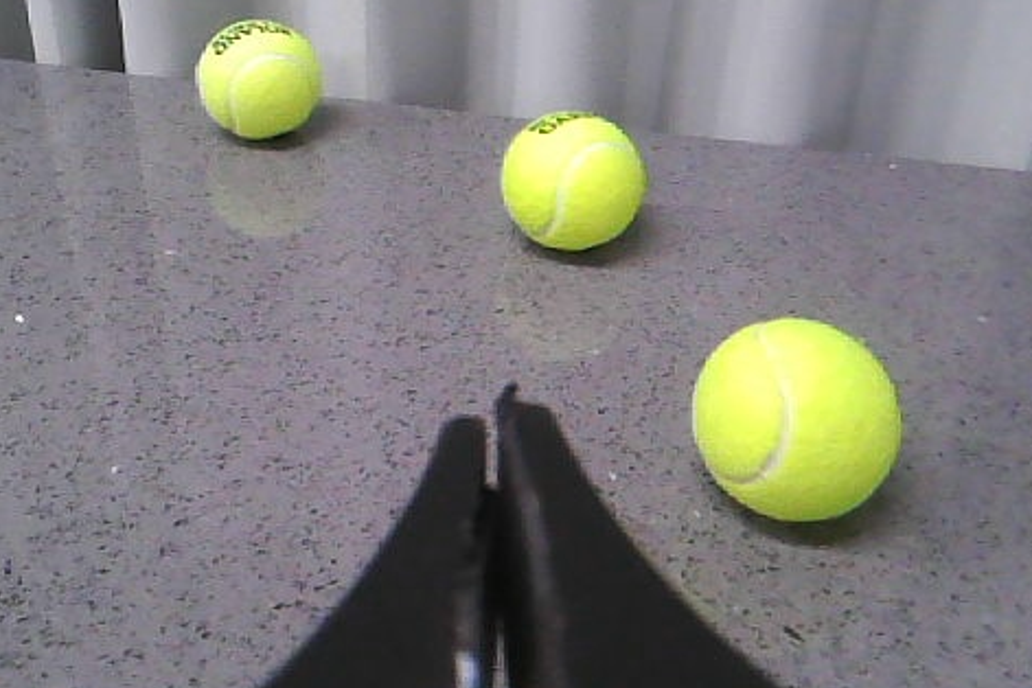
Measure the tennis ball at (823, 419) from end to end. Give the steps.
Real size ≈ 6.6 cm
Endpoints: (693, 419), (899, 419)
Size in pixels = 899 - 693 = 206 px
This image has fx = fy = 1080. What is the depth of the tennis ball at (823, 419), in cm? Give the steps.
Distance from the camera = focal length × real size / size in pixels = 1080 × 6.6 / 206 = 34.6 cm
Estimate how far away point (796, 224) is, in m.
0.558
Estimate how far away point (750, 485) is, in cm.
35.4
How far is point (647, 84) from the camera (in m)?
0.682
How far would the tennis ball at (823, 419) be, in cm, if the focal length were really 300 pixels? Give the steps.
Distance from the camera = focal length × real size / size in pixels = 300 × 6.6 / 206 = 9.6 cm
